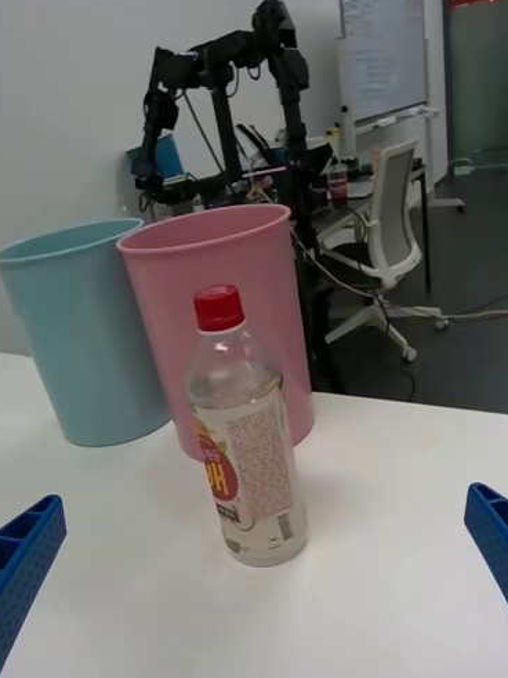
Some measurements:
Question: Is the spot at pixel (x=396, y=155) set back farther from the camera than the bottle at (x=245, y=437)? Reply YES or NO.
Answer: YES

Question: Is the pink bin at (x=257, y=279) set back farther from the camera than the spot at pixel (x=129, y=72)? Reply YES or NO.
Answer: NO

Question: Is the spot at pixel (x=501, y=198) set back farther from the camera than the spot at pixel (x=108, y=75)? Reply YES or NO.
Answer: YES

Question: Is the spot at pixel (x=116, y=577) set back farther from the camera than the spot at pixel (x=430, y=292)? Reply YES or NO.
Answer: NO

